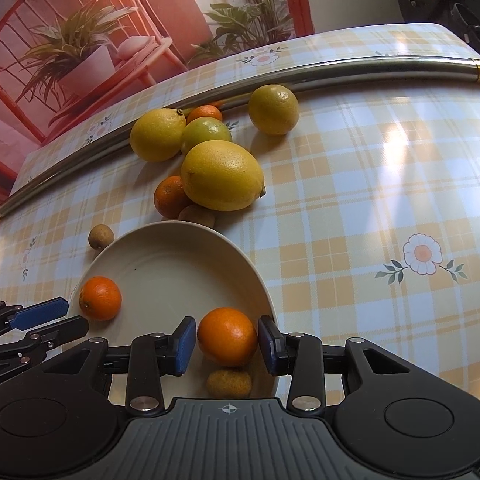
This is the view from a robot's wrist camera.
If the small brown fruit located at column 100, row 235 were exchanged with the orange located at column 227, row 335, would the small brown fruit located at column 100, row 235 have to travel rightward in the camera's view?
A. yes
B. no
A. yes
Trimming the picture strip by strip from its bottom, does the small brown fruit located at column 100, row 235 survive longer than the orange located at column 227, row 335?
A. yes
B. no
A. yes
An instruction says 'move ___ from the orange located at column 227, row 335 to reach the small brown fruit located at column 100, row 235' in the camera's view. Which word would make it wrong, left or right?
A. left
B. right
B. right
